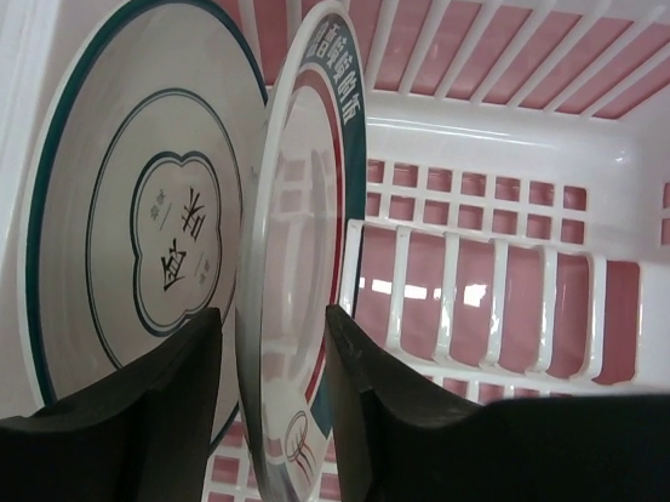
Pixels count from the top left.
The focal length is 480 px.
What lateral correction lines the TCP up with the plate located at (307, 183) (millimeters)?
right: 13
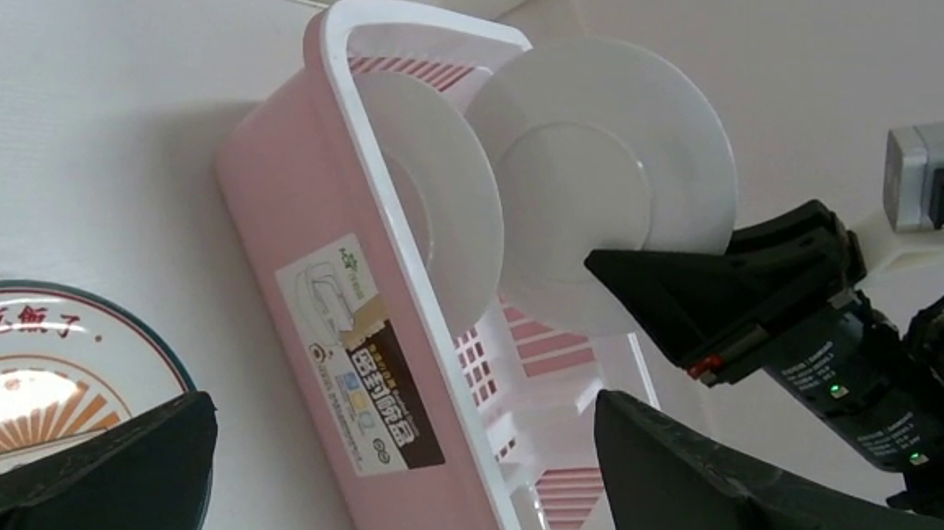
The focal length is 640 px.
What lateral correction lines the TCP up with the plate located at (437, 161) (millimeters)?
right: 14
